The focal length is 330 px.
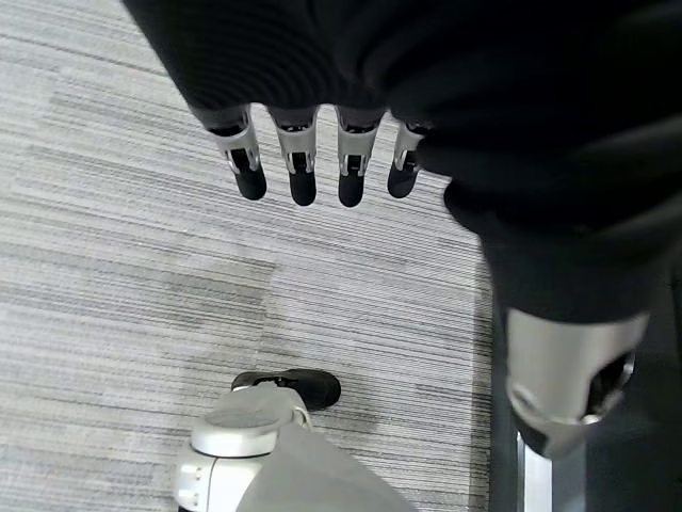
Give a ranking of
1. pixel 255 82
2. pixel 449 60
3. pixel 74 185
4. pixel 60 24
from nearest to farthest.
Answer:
pixel 449 60 → pixel 255 82 → pixel 74 185 → pixel 60 24

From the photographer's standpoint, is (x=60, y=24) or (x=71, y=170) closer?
(x=71, y=170)

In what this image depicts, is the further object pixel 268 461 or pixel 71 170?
pixel 71 170

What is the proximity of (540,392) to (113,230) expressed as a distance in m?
0.711

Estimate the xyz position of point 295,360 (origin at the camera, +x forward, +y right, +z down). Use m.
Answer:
(0.622, -0.099, 0.157)

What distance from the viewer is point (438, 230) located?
74.5cm

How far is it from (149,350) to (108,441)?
148 millimetres

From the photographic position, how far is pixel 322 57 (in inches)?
2.58

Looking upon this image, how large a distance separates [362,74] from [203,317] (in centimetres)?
61.0

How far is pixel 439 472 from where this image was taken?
64.0 cm

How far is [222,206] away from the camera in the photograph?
64.8cm

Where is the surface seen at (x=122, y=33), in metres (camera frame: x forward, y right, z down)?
(0.681, -0.467, -0.499)

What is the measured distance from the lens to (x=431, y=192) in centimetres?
76.2

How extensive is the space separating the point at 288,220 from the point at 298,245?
57 mm

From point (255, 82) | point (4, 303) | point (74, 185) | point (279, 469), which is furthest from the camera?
point (74, 185)

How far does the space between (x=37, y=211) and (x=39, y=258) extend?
8.6 centimetres

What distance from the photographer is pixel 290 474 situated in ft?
0.655

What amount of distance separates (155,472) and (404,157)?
637 millimetres

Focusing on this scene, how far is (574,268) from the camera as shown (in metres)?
0.047

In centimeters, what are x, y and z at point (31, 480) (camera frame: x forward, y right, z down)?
(49.9, -48.4, 31.2)

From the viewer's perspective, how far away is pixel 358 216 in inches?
27.90

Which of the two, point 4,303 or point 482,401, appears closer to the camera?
point 4,303

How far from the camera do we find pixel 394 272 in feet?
2.298
